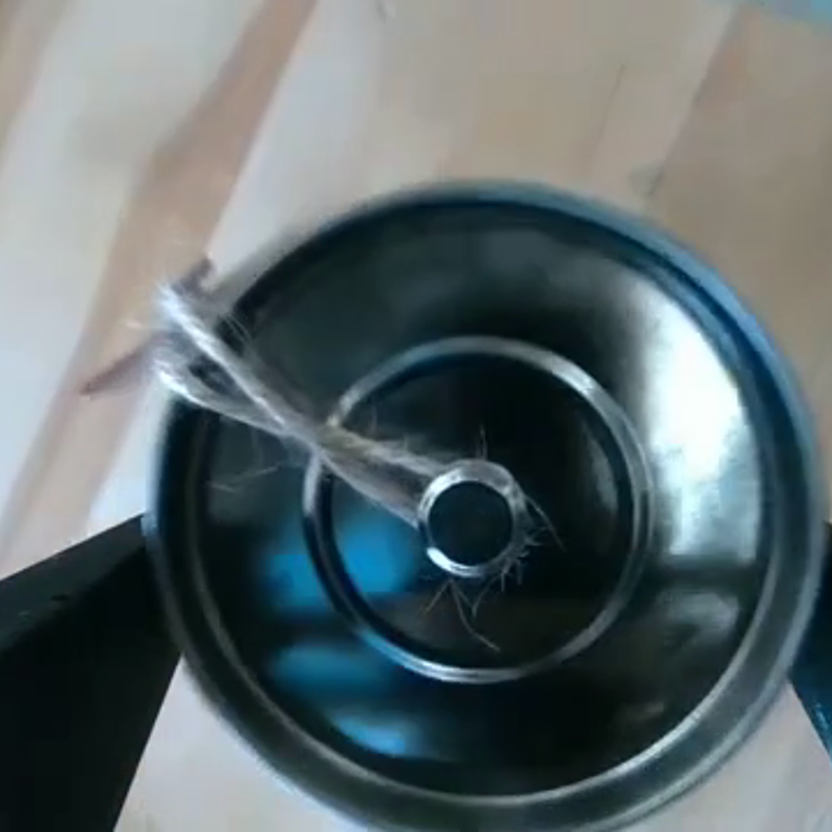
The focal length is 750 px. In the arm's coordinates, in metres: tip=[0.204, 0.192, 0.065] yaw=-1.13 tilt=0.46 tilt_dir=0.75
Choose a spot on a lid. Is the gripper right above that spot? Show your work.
Lid: at (493, 666)
Where the gripper would land: (478, 554)
Gap right in the picture ≈ 0.002 m
Gap up in the picture ≈ -0.012 m
Picture right, in the arm's axes = (cos(yaw), sin(yaw)) = (cos(-1.13), sin(-1.13)) = (0.427, -0.904)
Picture up, in the arm's axes = (-sin(yaw), cos(yaw)) = (0.904, 0.427)
Move = gap right · picture right + gap up · picture up = 0.002 · (0.427, -0.904) + (-0.012) · (0.904, 0.427) = (-0.010, -0.007) m
New position = tip + move = (0.204, 0.192) + (-0.010, -0.007) = (0.194, 0.185) m
Length of the move = √((-0.010)² + (-0.007)²) = 0.012 m
Lined up (within 0.02 m)? 0.012 < 0.02, so yes
